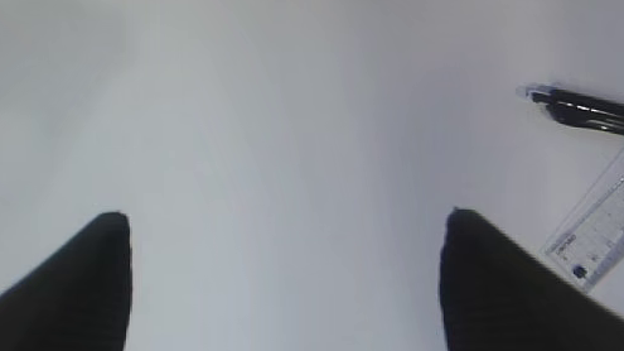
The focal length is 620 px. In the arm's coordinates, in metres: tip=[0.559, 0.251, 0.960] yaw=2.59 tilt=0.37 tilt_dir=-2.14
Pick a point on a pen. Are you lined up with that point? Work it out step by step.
Pen: at (571, 109)
Spot straight below the gripper: (277, 156)
Offset right in the image ≈ 0.142 m
Offset up in the image ≈ 0.025 m
Image right, in the arm's axes = (cos(yaw), sin(yaw)) = (cos(2.59), sin(2.59)) = (-0.852, 0.524)
Image up, in the arm's axes = (-sin(yaw), cos(yaw)) = (-0.524, -0.852)
Move = offset right * image right + offset up * image up = 0.142 * (-0.852, 0.524) + 0.025 * (-0.524, -0.852) = (-0.134, 0.053) m
Target = tip + move = (0.559, 0.251) + (-0.134, 0.053) = (0.425, 0.304) m
Distance to move = sqrt((-0.134)^2 + 0.053^2) = 0.144 m
Lined up (within 0.02 m)? 0.144 >= 0.02, so no
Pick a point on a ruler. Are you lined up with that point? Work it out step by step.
Ruler: at (605, 229)
Spot straight below the gripper: (277, 156)
Offset right in the image ≈ 0.161 m
Offset up in the image ≈ -0.034 m
Image right, in the arm's axes = (cos(yaw), sin(yaw)) = (cos(2.59), sin(2.59)) = (-0.852, 0.524)
Image up, in the arm's axes = (-sin(yaw), cos(yaw)) = (-0.524, -0.852)
Move = offset right * image right + offset up * image up = 0.161 * (-0.852, 0.524) + (-0.034) * (-0.524, -0.852) = (-0.119, 0.113) m
Target = tip + move = (0.559, 0.251) + (-0.119, 0.113) = (0.440, 0.364) m
Distance to move = sqrt((-0.119)^2 + 0.113^2) = 0.164 m
Lined up (within 0.02 m)? 0.164 >= 0.02, so no
